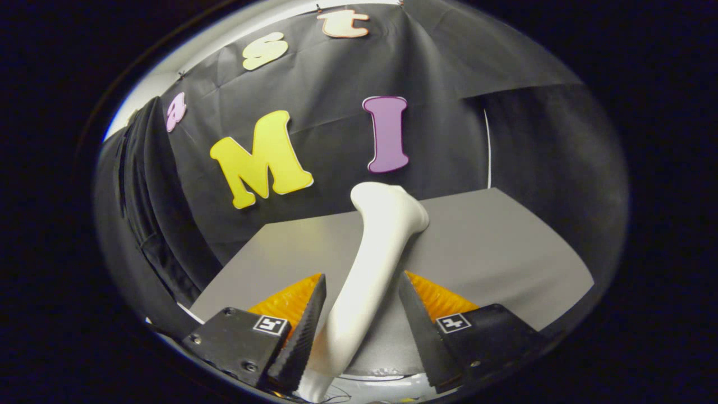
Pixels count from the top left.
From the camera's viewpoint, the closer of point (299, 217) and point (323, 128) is point (323, 128).
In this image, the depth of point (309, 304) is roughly 0.095m.
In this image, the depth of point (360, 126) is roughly 0.502m.
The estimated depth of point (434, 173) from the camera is 0.567m.
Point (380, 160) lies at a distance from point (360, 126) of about 0.139m.
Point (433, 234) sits 0.203m from the camera.
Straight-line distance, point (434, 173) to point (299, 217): 0.501m.
